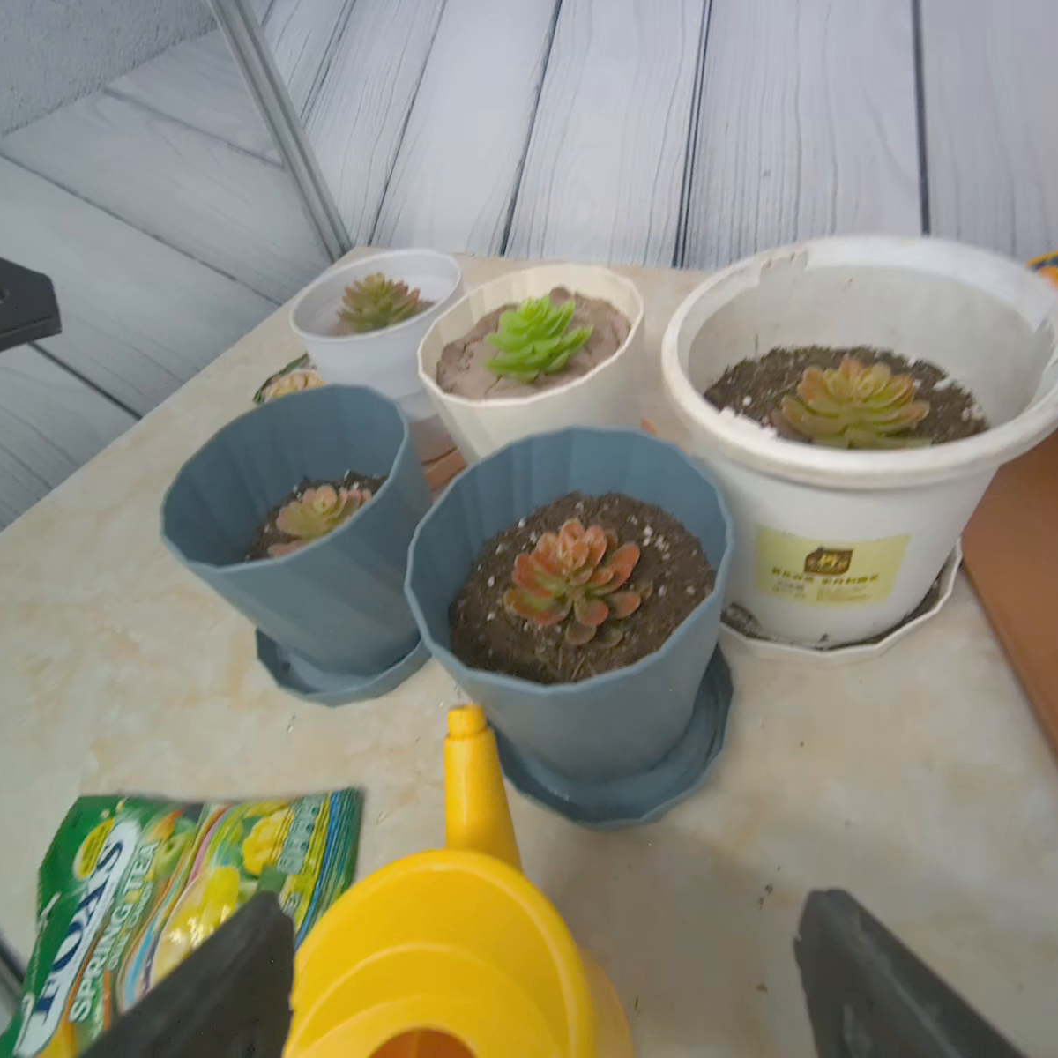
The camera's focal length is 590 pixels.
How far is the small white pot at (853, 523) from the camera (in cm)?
26.1
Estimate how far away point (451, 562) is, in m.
0.283
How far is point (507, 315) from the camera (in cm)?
34.9
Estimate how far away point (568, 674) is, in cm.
24.5
